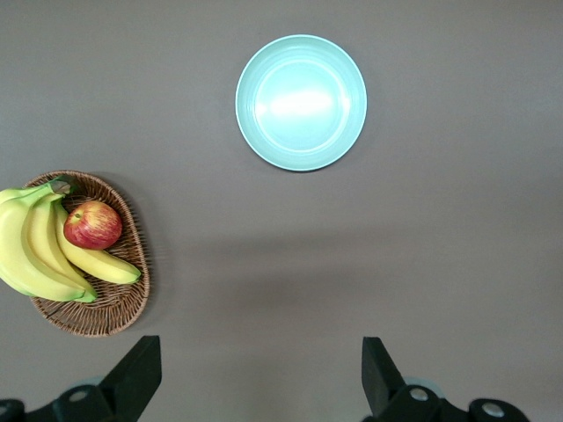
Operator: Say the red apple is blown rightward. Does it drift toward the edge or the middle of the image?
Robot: the middle
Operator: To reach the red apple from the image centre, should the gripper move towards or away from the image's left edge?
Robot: towards
